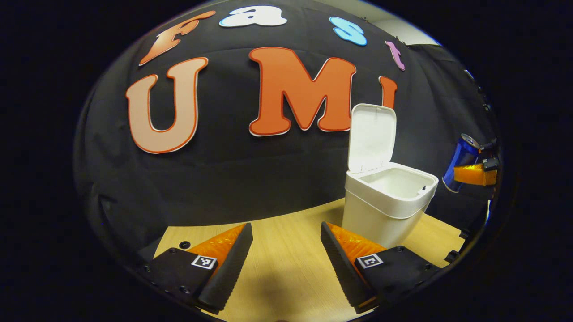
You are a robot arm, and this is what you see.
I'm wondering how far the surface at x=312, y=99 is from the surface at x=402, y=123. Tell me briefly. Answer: They're about 0.557 m apart.
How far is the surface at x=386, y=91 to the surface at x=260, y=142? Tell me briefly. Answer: I'd say 0.598 m.
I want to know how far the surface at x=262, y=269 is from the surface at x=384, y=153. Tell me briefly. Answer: Around 0.530 m.
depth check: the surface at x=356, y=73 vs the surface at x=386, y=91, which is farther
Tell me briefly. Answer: Farther: the surface at x=386, y=91
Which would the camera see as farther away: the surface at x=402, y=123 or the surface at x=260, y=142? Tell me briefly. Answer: It would be the surface at x=402, y=123.
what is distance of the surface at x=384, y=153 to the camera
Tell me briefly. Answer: 0.365 m, roughly.
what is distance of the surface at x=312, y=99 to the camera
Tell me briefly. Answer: The camera is 0.383 m from the surface at x=312, y=99.
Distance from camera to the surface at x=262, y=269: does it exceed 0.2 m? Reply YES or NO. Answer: YES
